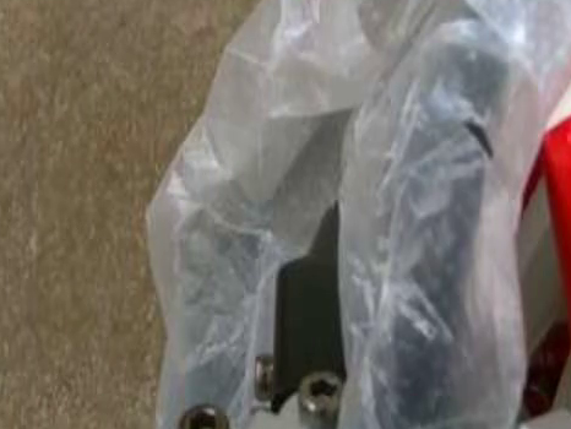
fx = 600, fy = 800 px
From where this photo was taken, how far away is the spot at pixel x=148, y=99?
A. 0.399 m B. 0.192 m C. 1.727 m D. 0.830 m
A. 0.399 m
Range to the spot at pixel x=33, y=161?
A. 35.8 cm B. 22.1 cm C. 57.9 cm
A. 35.8 cm
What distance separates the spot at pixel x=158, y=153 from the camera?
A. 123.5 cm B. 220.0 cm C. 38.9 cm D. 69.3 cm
C. 38.9 cm
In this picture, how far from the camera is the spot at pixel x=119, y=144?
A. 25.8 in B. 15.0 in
B. 15.0 in
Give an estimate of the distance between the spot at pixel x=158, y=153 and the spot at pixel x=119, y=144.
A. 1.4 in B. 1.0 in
B. 1.0 in
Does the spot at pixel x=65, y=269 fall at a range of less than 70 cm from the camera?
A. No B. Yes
B. Yes
